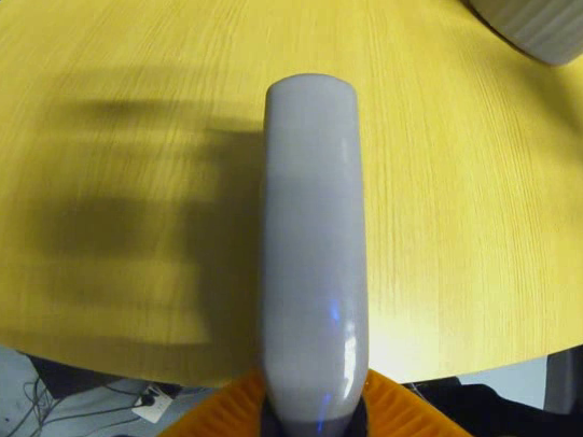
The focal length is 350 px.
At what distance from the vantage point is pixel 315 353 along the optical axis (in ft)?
0.283

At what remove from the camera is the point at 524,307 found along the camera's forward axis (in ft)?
0.618

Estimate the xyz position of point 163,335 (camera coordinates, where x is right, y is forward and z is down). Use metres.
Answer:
(-0.065, 0.155, 0.066)

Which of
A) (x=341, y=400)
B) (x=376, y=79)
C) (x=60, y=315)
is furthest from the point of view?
(x=376, y=79)

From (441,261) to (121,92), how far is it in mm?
223

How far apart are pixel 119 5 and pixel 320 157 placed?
23.3 centimetres

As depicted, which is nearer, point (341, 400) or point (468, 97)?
point (341, 400)

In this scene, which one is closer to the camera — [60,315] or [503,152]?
[60,315]

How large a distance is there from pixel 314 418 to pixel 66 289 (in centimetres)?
14.5

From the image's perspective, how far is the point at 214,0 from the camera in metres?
0.204

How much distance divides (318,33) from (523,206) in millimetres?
202

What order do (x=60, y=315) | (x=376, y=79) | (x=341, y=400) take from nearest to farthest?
(x=341, y=400) < (x=60, y=315) < (x=376, y=79)

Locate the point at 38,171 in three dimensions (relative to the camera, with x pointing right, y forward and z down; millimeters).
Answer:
(-150, 161, -30)

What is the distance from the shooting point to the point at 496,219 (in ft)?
0.649

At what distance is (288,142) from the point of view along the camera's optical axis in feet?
0.381

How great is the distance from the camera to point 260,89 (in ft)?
0.625

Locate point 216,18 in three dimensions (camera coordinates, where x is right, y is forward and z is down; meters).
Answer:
(-0.056, 0.199, -0.157)

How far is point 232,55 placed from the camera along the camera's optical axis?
0.194 meters

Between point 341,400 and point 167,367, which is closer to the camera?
point 341,400

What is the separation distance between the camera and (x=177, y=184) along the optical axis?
0.172m

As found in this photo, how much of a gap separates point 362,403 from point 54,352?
0.161m

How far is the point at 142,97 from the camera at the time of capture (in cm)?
17.9
